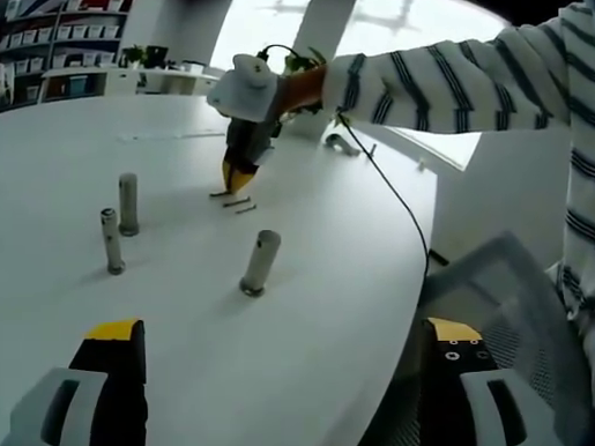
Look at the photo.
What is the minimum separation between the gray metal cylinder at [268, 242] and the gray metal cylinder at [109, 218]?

11.1 centimetres.

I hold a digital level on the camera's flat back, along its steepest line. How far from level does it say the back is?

60°.

